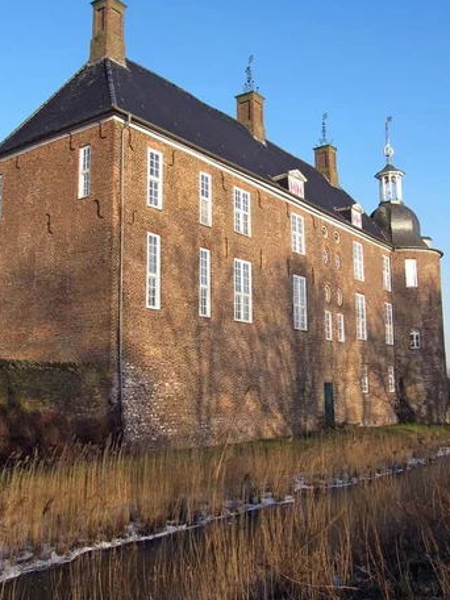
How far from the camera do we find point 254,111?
98.6ft

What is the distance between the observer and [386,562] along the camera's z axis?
5.94 m

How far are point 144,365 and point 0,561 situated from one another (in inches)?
423

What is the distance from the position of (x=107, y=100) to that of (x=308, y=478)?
12.4 m

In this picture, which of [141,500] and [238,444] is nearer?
[141,500]

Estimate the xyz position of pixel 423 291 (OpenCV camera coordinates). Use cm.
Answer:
(1084, -47, 3646)

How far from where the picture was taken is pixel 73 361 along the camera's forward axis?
59.0 ft

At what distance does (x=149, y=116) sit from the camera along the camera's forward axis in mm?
19875

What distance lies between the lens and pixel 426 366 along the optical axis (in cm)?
3559

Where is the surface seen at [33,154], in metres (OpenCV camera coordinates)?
(-5.88, -4.47, 20.70)

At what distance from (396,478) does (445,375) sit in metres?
28.6

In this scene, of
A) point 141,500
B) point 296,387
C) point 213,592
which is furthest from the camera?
point 296,387

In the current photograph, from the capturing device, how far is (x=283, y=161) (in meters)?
30.6

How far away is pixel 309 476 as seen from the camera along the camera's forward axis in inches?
448

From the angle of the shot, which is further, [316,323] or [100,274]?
[316,323]

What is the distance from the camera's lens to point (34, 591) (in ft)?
21.3

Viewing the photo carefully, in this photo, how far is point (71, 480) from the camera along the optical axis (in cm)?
865

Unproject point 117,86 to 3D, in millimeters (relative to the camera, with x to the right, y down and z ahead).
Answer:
(-3218, -6422, 20137)

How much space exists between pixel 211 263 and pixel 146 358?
456 cm

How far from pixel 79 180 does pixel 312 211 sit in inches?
464

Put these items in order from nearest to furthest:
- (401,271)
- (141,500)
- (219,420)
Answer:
(141,500) < (219,420) < (401,271)

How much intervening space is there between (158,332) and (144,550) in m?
11.0

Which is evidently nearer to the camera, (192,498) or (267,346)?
(192,498)
